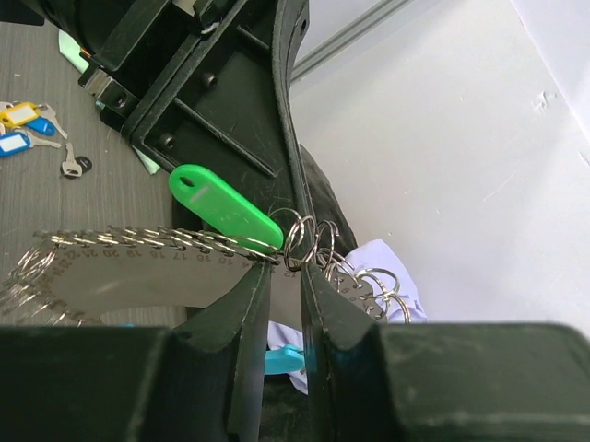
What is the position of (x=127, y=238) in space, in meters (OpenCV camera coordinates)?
(-0.068, 0.006, 0.152)

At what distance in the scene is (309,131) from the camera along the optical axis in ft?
2.93

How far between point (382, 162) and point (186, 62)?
0.68m

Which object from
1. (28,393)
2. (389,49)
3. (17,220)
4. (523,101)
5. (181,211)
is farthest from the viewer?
(389,49)

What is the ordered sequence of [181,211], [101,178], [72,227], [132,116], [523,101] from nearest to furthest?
[132,116], [72,227], [101,178], [181,211], [523,101]

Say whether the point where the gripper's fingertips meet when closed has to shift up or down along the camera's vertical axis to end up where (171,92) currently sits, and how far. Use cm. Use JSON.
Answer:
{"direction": "up", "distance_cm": 6.8}

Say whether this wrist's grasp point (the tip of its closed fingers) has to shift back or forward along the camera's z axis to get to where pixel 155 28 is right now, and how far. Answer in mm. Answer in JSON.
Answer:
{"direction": "back", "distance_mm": 21}

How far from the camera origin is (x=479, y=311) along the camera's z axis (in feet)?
2.01

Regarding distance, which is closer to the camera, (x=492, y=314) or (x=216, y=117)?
(x=216, y=117)

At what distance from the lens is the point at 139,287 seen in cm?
16.4

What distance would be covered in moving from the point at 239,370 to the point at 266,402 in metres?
0.40

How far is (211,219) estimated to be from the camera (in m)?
0.14

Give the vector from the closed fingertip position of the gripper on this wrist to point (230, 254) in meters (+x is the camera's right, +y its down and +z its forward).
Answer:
(-0.023, -0.006, 0.001)

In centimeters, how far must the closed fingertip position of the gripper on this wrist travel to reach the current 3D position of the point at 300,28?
11.4

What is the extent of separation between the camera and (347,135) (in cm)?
82.8

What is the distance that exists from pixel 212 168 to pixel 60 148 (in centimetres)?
44.1

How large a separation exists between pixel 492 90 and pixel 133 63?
714mm

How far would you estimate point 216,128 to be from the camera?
145mm

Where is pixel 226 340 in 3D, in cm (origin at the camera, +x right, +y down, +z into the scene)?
(-1.2, 2.2, 6.8)

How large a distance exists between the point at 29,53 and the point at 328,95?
599mm

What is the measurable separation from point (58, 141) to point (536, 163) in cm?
74.0

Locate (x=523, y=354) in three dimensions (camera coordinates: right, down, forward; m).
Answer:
(0.021, 0.012, 0.033)

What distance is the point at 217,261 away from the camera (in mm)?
154

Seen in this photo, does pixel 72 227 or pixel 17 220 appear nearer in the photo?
pixel 17 220

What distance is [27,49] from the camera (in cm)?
49.8

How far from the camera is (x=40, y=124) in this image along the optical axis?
46.8 centimetres

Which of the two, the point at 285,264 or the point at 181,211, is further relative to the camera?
the point at 181,211
